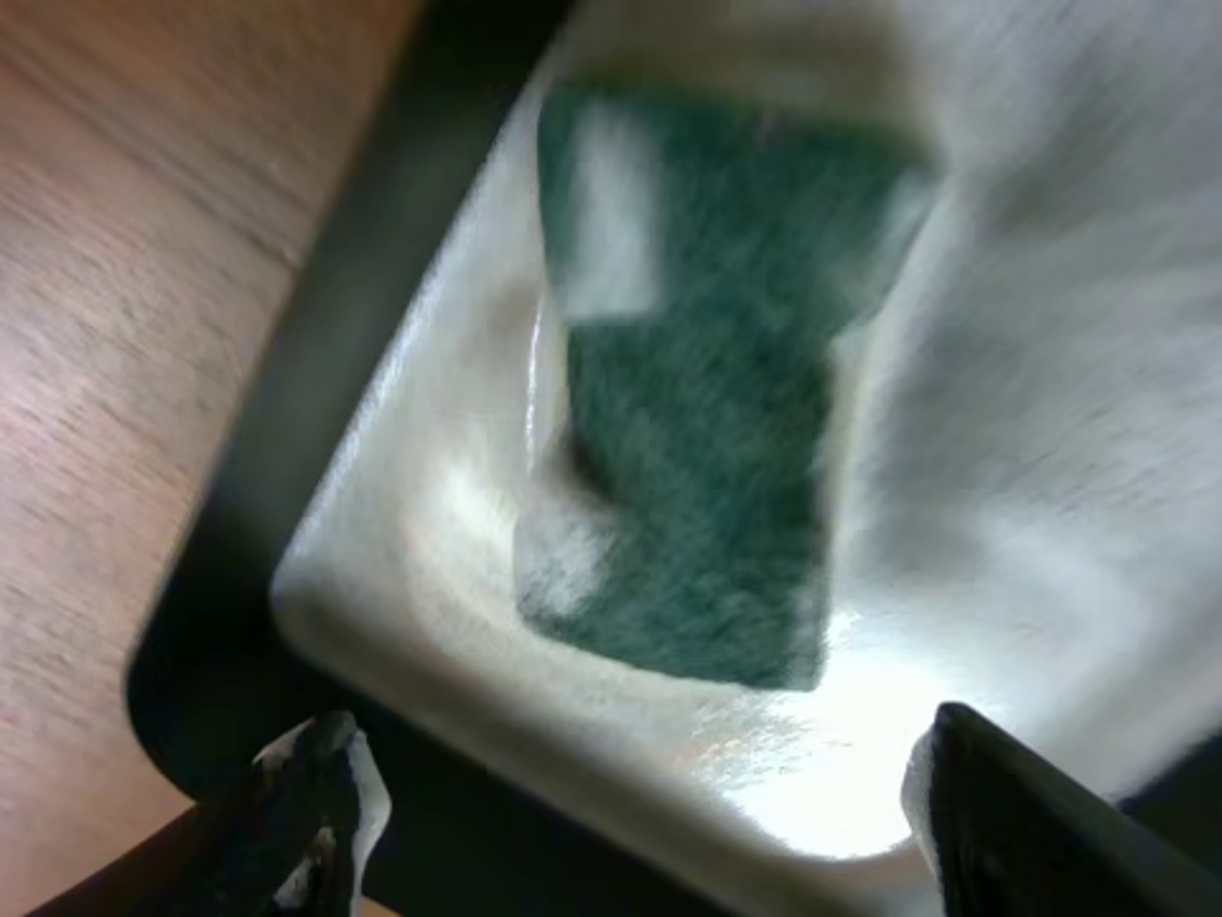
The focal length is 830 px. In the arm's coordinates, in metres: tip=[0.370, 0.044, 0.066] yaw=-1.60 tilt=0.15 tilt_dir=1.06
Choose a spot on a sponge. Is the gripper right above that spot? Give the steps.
Sponge: pixel (701, 436)
Where the gripper would land: (677, 584)
Error right in the image ≈ 0.002 m
Error up in the image ≈ 0.025 m
Image right, in the arm's axes = (cos(yaw), sin(yaw)) = (cos(-1.60), sin(-1.60)) = (-0.029, -1.000)
Image up, in the arm's axes = (-sin(yaw), cos(yaw)) = (1.000, -0.029)
Move = error right × image right + error up × image up = 0.002 × (-0.029, -1.000) + 0.025 × (1.000, -0.029) = (0.025, -0.003) m
New position = tip + move = (0.370, 0.044) + (0.025, -0.003) = (0.395, 0.041) m
Distance to move = √(0.025² + (-0.003)²) = 0.025 m
Lined up (within 0.02 m)? 0.025 ≥ 0.02, so no
